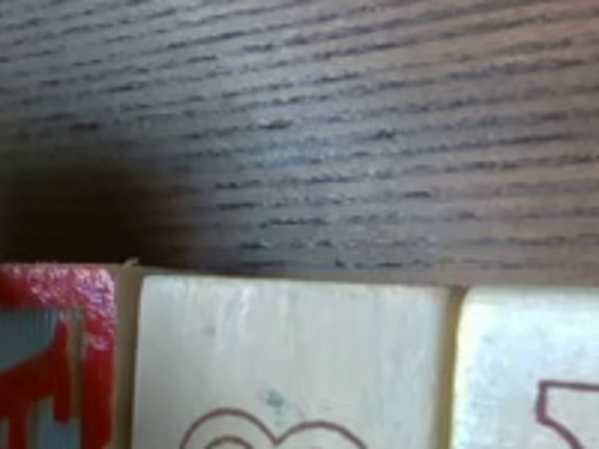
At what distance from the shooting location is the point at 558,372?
0.213 feet

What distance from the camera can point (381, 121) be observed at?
0.351 feet

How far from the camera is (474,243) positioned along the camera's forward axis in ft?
0.329

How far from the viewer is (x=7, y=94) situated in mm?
138

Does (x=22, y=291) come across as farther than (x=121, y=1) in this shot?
No

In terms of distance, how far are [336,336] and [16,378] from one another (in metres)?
0.034

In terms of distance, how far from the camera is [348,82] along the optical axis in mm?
110

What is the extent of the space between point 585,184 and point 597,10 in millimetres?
17

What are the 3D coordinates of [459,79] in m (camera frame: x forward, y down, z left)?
(0.103, -0.015, -0.017)

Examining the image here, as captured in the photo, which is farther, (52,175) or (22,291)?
(52,175)

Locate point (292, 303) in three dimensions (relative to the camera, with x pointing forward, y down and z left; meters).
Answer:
(0.076, 0.006, 0.001)

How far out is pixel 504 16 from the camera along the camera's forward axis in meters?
0.101

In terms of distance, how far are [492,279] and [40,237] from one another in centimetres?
6.4

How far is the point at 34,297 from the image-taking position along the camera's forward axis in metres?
0.090

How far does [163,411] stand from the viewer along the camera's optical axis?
8.1 centimetres

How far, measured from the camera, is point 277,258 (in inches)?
4.42

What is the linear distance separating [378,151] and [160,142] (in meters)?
0.031

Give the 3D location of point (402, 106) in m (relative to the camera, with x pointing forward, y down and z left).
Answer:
(0.106, -0.012, -0.011)

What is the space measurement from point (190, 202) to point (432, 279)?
0.034 metres
